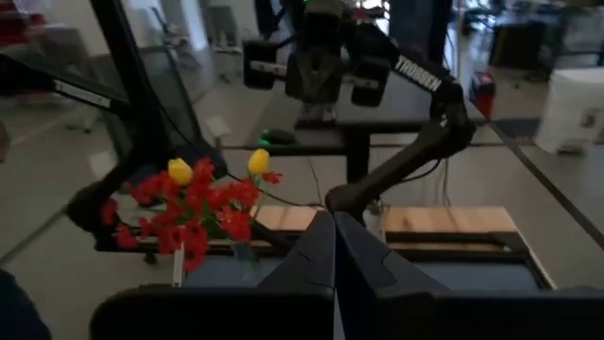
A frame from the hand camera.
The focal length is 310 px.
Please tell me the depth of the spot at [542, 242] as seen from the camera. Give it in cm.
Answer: It's about 171.0 cm away.
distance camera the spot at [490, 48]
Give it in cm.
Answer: Approximately 391.1 cm.
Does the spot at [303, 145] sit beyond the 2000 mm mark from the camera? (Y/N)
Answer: N
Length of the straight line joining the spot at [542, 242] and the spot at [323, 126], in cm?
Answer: Close to 151.4 cm.
